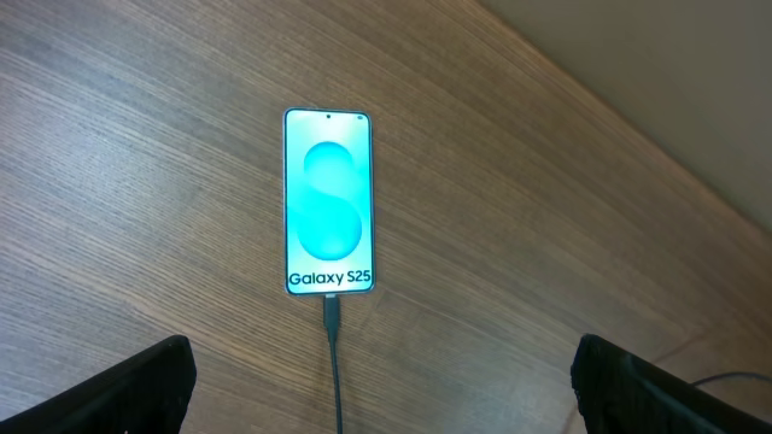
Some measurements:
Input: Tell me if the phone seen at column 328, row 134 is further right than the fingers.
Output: Nope
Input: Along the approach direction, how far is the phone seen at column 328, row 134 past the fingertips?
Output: Approximately 247 millimetres
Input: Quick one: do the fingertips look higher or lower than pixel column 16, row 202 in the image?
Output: Lower
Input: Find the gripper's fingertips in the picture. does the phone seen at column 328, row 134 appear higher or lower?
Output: Higher
